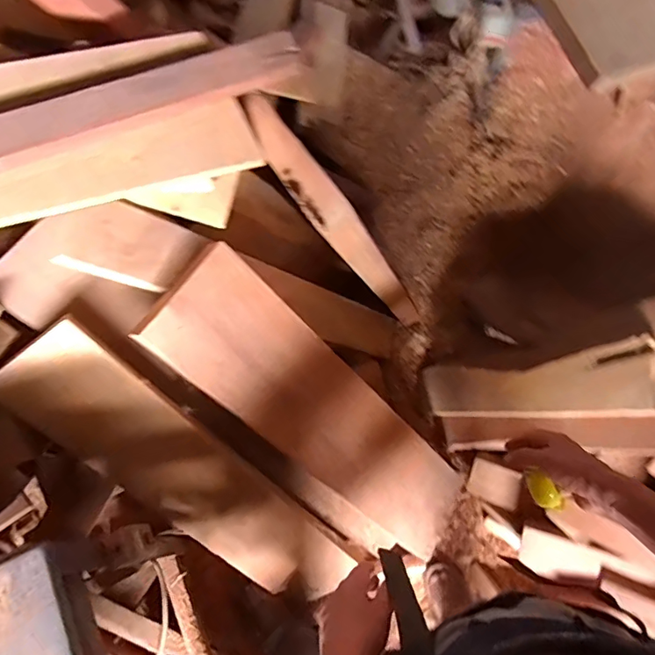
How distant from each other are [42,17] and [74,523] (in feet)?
3.568

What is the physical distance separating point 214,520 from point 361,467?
336 millimetres

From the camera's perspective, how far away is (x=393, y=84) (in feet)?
5.241

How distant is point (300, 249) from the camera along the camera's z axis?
1.197 metres

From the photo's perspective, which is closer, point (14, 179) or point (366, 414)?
point (14, 179)

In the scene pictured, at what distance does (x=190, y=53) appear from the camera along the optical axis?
2.611 ft

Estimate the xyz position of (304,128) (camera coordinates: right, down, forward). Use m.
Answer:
(-0.064, -0.557, 1.381)

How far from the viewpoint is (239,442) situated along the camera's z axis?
1.053m

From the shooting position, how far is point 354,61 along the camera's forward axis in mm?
1565

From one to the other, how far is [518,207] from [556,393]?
2.123ft

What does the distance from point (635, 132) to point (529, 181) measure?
279mm

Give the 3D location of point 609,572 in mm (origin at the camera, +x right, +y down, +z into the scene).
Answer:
(562, 487, 947)

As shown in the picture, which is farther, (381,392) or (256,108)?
(381,392)

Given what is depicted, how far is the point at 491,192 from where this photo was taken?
1.476 m

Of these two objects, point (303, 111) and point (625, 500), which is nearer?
point (625, 500)

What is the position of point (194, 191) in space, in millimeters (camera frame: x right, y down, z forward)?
(-224, -229, 841)

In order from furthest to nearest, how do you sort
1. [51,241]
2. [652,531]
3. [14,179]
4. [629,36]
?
[629,36] > [51,241] > [14,179] > [652,531]

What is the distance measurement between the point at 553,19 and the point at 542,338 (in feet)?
2.308

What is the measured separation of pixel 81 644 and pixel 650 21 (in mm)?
1422

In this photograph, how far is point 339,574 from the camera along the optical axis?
1159 mm

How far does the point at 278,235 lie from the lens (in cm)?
114.9

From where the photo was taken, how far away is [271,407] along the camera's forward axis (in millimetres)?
956

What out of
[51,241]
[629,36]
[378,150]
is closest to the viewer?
[51,241]
